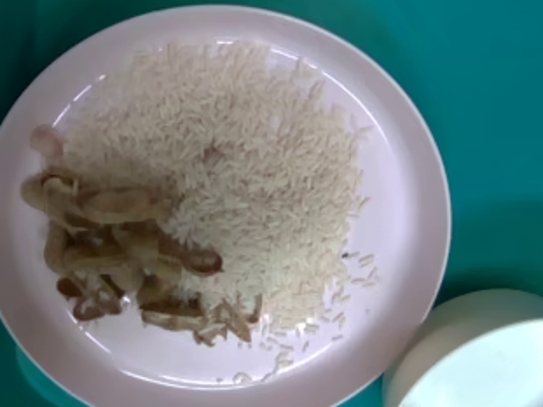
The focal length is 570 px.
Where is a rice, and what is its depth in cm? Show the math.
Position in the image: (206, 124)
Opposite edges: (136, 56), (343, 286)
Size in pixels = sqrt((343 - 136)^2 + (286 - 56)^2) = 309 px
Real size: about 12.6 cm
Depth = focal length * real size / size in pixels = 570 * 12.6 / 309 = 23.2 cm
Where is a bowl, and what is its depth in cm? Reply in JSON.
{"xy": [514, 369], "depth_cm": 28.5}
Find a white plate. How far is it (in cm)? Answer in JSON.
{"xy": [175, 386], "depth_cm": 26.5}
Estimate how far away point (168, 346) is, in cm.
25.6
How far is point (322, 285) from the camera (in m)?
0.249
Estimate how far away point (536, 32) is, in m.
0.221
